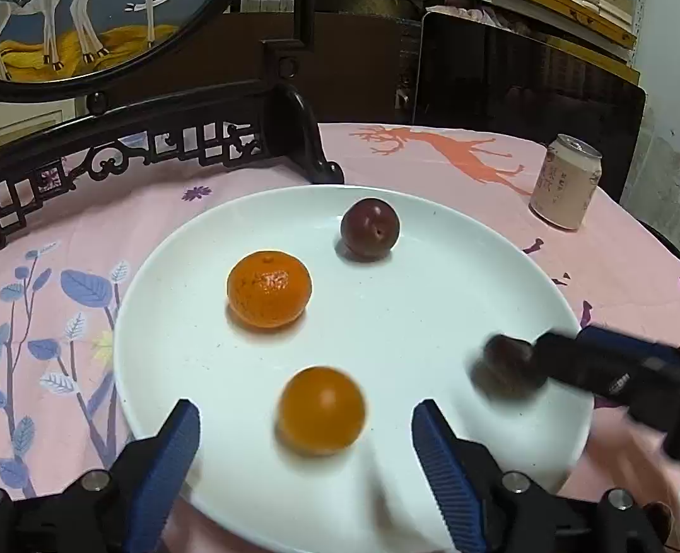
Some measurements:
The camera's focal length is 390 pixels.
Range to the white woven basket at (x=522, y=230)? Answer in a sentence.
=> I can't tell, because I don't see any white woven basket.
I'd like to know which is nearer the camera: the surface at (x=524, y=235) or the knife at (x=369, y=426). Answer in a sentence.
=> There isn't a knife in this view.
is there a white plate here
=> Yes
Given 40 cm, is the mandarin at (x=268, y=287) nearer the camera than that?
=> Yes
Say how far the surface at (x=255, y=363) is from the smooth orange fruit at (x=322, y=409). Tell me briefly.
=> About 6.6 cm.
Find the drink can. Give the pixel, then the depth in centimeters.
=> (x=564, y=182), 34.0 cm
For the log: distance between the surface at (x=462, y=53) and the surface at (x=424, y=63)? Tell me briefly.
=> Best guess: 11.8 cm.
